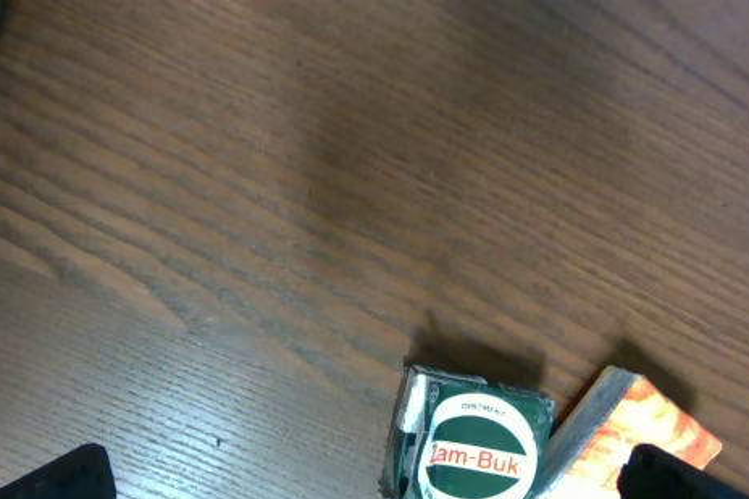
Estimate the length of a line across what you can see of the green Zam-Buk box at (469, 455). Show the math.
True size: about 6.2 cm
Edge pixels: (389, 439), (536, 470)
Size in the image = sqrt((536 - 389)^2 + (470 - 439)^2) = 150 px
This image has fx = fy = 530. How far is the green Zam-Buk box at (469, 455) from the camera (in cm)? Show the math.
Depth = focal length * true size / size in the image = 530 * 6.2 / 150 = 21.9 cm
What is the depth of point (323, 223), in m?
0.23
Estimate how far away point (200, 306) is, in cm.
23.2
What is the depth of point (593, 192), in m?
0.24
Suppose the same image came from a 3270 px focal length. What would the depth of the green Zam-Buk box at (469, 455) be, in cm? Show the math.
Depth = focal length * true size / size in the image = 3270 * 6.2 / 150 = 135.2 cm
